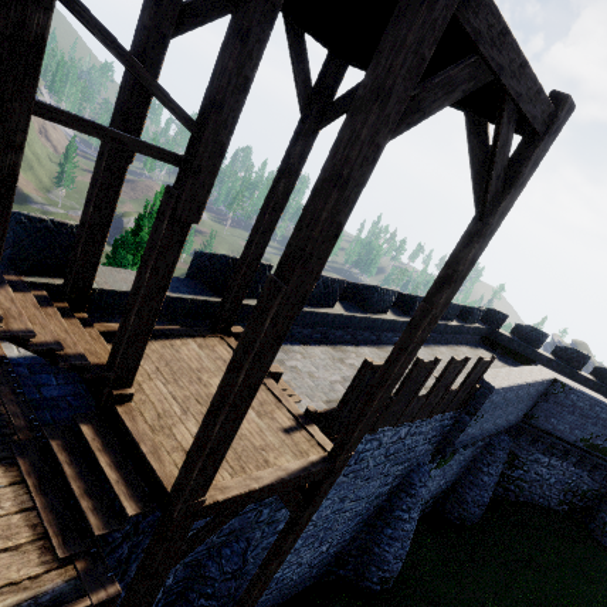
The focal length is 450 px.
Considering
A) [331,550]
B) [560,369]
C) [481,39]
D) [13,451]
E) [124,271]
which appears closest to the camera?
[481,39]

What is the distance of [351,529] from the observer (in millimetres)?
14576

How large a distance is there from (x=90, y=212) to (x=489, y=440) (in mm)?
20471

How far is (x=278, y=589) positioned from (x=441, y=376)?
27.4 feet

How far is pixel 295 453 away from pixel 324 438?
0.79 meters

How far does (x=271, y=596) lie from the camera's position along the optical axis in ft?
43.0

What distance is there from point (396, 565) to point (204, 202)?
15317 millimetres

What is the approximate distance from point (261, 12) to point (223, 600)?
10.0 metres

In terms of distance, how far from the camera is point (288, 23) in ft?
23.8

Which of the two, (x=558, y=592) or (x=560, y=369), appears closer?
(x=558, y=592)

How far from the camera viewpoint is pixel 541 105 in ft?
17.2

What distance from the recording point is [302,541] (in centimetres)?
1208

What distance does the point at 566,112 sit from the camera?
220 inches

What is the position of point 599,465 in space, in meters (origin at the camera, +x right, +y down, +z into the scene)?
(15.47, 8.51, 21.77)

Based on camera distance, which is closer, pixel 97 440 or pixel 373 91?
pixel 373 91

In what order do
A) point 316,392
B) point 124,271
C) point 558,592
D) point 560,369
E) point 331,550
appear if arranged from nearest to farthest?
point 124,271
point 316,392
point 331,550
point 558,592
point 560,369

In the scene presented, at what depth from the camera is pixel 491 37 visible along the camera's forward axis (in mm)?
4131

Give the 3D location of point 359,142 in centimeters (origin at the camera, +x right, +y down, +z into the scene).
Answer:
(46, -125, 376)

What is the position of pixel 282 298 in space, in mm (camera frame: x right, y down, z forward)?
(-174, -19, 4184)

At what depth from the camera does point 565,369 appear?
24.3 m

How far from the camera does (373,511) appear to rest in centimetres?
1509

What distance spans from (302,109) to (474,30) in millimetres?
4564

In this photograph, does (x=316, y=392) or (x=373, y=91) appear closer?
(x=373, y=91)
